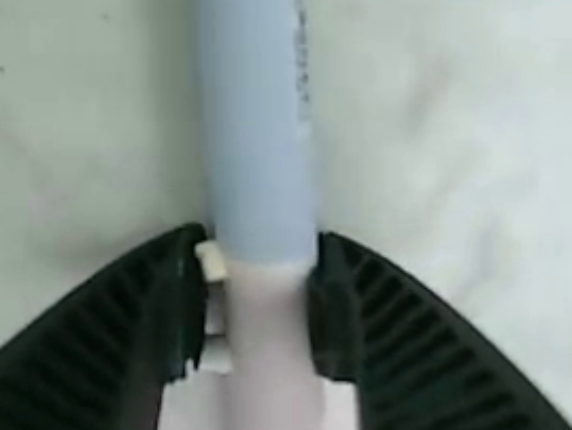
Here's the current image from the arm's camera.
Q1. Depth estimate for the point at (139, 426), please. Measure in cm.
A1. Approximately 10.7 centimeters

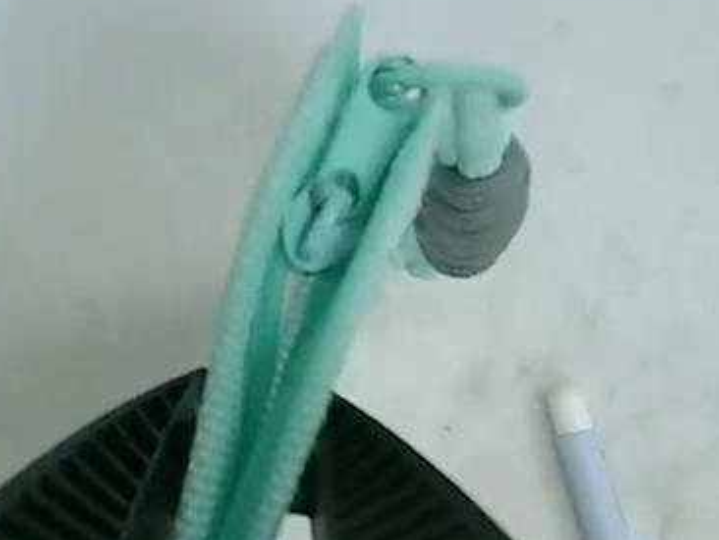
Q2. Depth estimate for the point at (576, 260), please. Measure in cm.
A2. Approximately 31.0 centimeters

